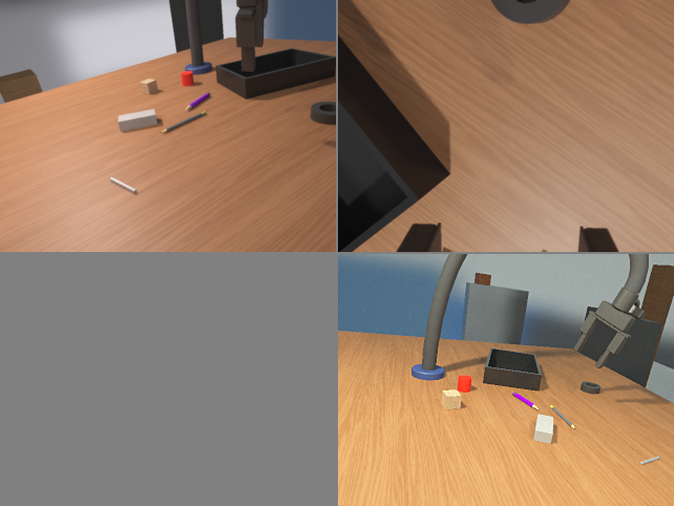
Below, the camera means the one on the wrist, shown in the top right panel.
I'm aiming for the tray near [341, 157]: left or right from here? left
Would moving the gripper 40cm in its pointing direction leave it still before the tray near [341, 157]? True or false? false
